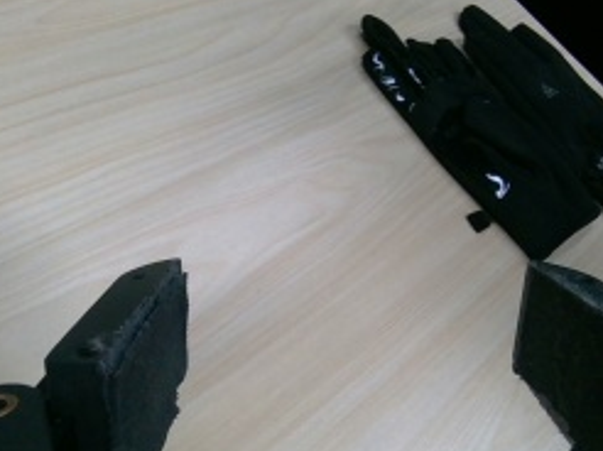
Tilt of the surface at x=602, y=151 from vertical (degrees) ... 77
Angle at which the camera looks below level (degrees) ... 54
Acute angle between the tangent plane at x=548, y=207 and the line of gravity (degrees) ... 84
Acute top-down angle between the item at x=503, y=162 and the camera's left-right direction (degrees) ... 52
